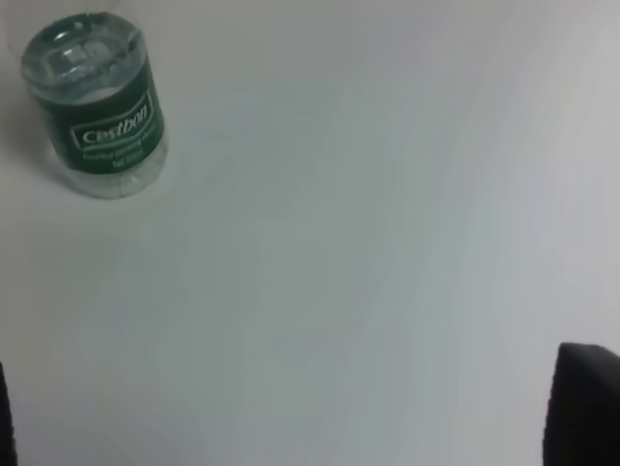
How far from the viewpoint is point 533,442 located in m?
0.344

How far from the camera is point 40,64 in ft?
1.056

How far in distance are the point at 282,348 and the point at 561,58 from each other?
0.798 feet

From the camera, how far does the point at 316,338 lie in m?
0.372

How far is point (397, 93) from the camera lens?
460mm

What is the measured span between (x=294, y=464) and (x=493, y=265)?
138mm

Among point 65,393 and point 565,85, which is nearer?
point 65,393

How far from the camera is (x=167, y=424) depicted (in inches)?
13.74

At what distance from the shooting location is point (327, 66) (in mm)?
473

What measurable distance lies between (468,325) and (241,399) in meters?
0.111

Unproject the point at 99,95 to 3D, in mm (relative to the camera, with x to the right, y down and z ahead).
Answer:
(-90, -59, 337)

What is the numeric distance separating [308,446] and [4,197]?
212mm

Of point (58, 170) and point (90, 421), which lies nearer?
point (90, 421)

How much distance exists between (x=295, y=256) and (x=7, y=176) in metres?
0.167

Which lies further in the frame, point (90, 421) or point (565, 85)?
point (565, 85)

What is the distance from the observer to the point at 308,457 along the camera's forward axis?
1.119 feet

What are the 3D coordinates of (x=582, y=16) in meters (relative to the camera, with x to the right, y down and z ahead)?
(0.163, -0.130, 0.493)

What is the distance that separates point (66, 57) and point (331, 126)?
0.168 meters

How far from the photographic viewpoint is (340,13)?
0.498 m

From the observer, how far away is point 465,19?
0.493m

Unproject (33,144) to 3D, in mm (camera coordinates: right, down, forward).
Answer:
(-155, -49, 441)
